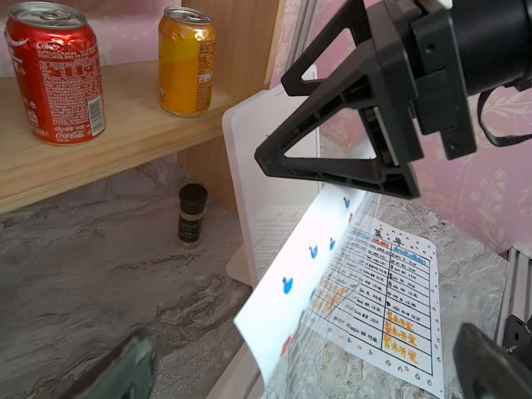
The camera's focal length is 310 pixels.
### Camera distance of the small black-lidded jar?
~18.3 in

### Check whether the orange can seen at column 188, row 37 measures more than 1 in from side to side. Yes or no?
yes

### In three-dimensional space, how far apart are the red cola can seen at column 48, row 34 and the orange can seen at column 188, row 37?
~5.0 in

